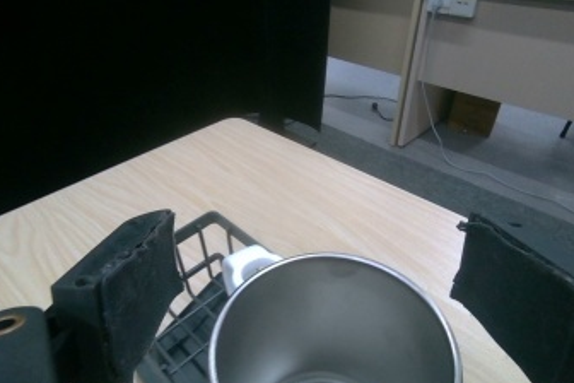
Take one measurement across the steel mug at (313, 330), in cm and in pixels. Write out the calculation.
Actual span ~ 8.5 cm
Edge pixels: (214, 330), (450, 330)
Apparent span = 450 - 214 = 236 px
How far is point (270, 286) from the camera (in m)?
0.16
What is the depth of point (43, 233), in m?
0.40
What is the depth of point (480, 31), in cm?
135.0
